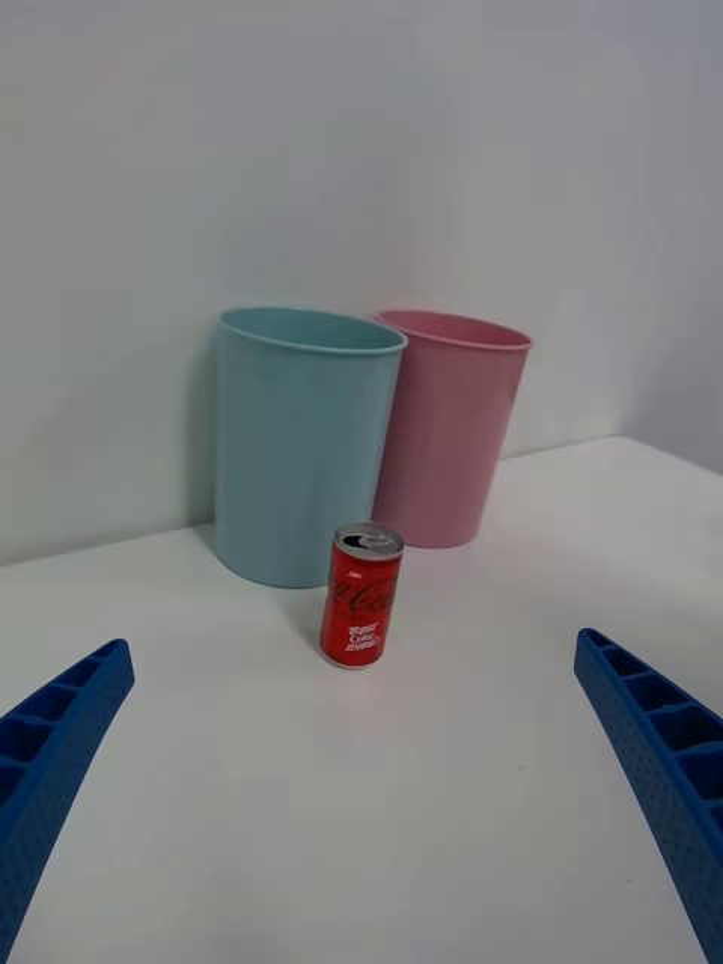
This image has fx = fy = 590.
<question>So how long's the small red aluminum can?
[A] 78 millimetres
[B] 110 millimetres</question>
<answer>B</answer>
<question>What is the distance between the pink bin at (x=455, y=393) and the light blue bin at (x=302, y=424), measured point to point?
[A] 1068 millimetres
[B] 311 millimetres
[C] 577 millimetres
[D] 168 millimetres</question>
<answer>D</answer>
<question>How long is the light blue bin at (x=302, y=424) at its longest point?
[A] 561 millimetres
[B] 268 millimetres</question>
<answer>B</answer>
